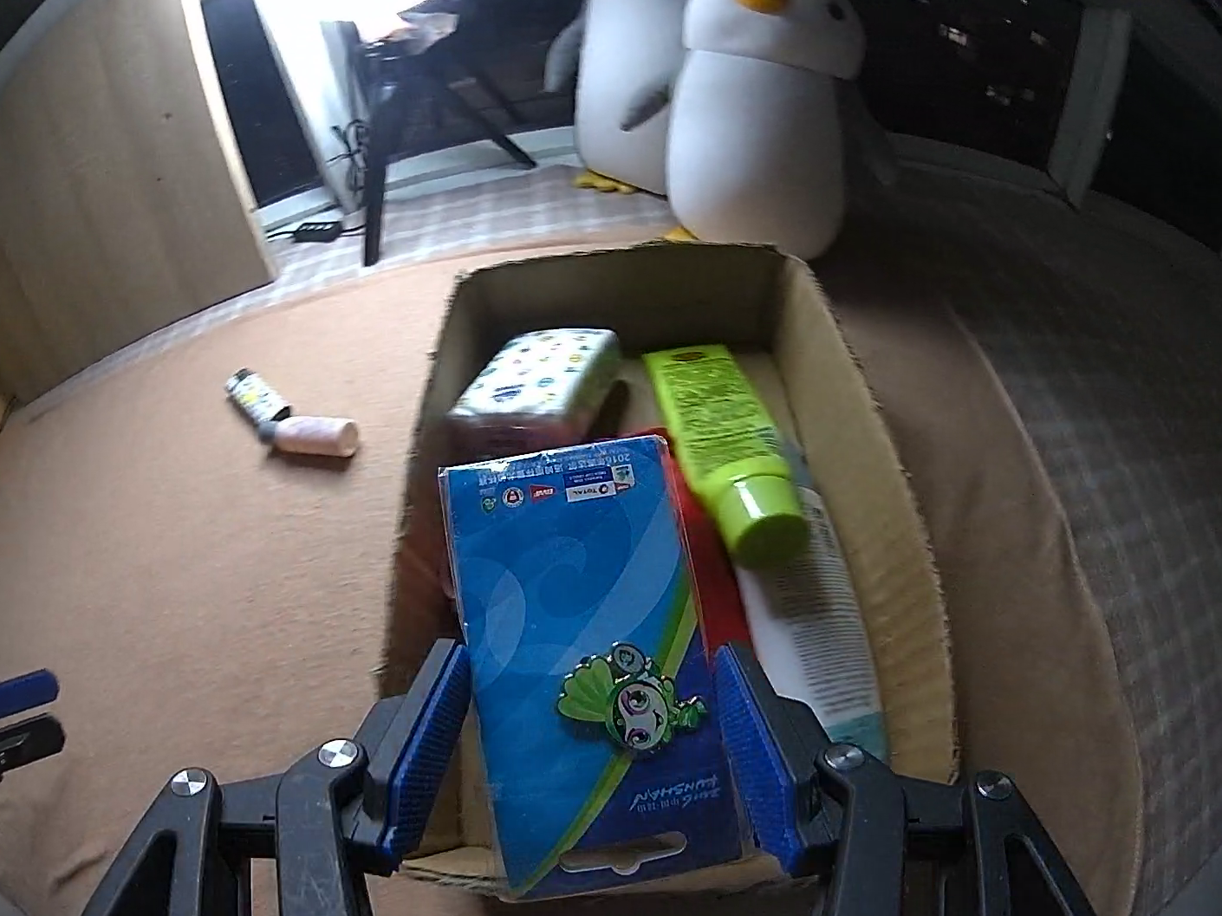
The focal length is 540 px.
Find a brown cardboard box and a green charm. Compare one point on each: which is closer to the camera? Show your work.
Brown cardboard box: pixel (757, 301), depth ~ 25.7 cm
Green charm: pixel (622, 691), depth ~ 11.5 cm
Depths: 11.5 < 25.7
Answer: green charm
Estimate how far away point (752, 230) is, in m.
0.284
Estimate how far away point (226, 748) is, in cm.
20.0
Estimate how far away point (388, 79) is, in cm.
29.9
